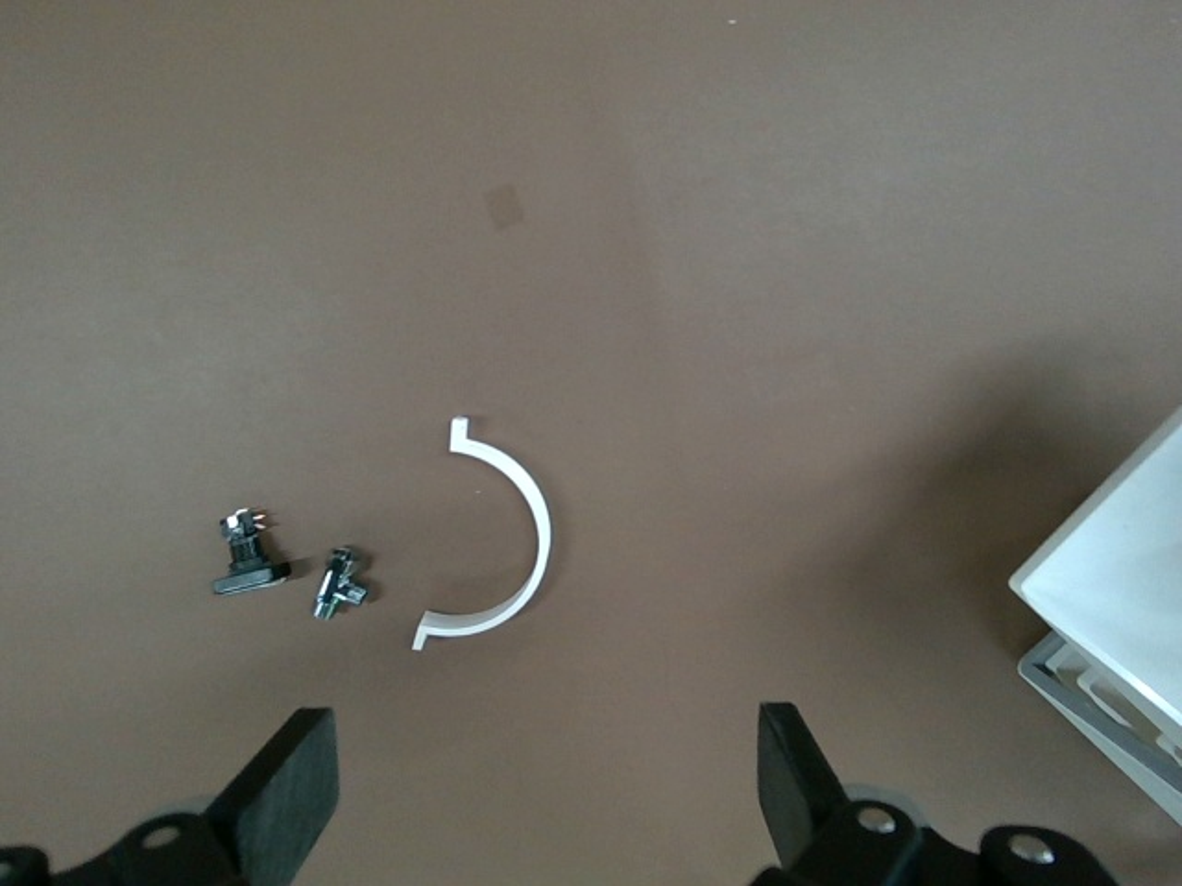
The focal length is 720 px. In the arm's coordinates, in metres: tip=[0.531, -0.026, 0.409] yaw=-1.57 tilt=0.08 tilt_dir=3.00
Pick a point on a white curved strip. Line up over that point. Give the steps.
White curved strip: pixel (436, 622)
Where the gripper would land: (589, 444)
Error right in the picture ~ -0.127 m
Error up in the picture ~ -0.142 m
Picture right, in the arm's axes = (cos(yaw), sin(yaw)) = (cos(-1.57), sin(-1.57)) = (0.001, -1.000)
Picture up, in the arm's axes = (-sin(yaw), cos(yaw)) = (1.000, 0.001)
Move = error right * picture right + error up * picture up = -0.127 * (0.001, -1.000) + (-0.142) * (1.000, 0.001) = (-0.142, 0.127) m
Goal = tip + move = (0.531, -0.026) + (-0.142, 0.127) = (0.389, 0.101) m
Distance to move = sqrt((-0.142)**2 + 0.127**2) = 0.191 m
Already lined up (within 0.02 m)? 0.191 >= 0.02, so no
